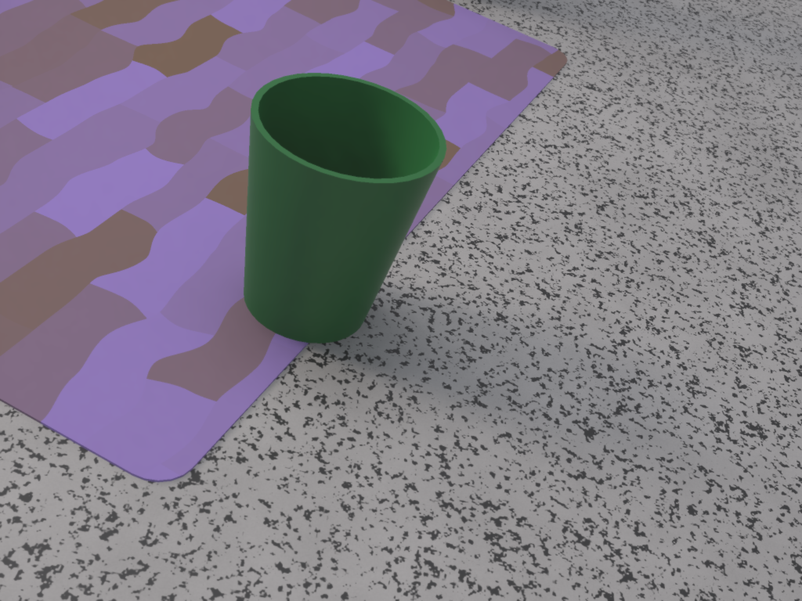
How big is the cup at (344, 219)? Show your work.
Real span: about 11.6 cm
Endpoints: (340, 340), (350, 76)
Span in the image = sqrt((350 - 340)^2 + (340 - 76)^2) = 264 px
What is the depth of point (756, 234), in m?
0.669
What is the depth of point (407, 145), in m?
0.489
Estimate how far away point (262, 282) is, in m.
0.480
